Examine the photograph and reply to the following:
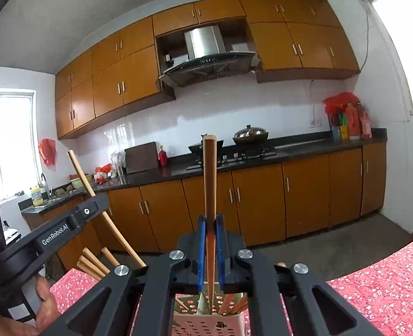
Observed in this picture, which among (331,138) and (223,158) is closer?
(223,158)

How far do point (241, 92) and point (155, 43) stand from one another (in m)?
1.009

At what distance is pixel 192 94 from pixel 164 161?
77.5 cm

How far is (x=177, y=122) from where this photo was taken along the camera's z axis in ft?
6.082

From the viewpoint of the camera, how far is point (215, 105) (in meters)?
1.768

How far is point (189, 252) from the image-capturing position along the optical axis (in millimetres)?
82

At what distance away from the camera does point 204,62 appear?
128.9 centimetres

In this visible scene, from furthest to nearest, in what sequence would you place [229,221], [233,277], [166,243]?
[166,243]
[229,221]
[233,277]

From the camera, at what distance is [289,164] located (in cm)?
121.2

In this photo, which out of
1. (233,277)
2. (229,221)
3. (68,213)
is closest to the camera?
(233,277)

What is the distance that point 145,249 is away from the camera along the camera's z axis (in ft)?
5.026

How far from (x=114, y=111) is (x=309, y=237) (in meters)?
2.215

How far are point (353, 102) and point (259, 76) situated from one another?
1.019m

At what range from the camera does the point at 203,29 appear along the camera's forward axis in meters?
1.333

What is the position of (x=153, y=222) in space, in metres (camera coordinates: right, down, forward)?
(-0.463, 0.468, 1.453)

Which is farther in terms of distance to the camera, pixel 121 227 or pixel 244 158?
pixel 121 227

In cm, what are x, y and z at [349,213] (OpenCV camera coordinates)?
(129.5, 39.8, 119.2)

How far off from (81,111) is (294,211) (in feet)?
7.789

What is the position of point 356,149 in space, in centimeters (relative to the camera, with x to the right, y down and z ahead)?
(123.6, -16.7, 108.8)

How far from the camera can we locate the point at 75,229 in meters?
0.116

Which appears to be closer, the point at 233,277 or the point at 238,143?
the point at 233,277

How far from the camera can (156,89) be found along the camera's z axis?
57.11 inches

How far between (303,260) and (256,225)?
48.5 cm
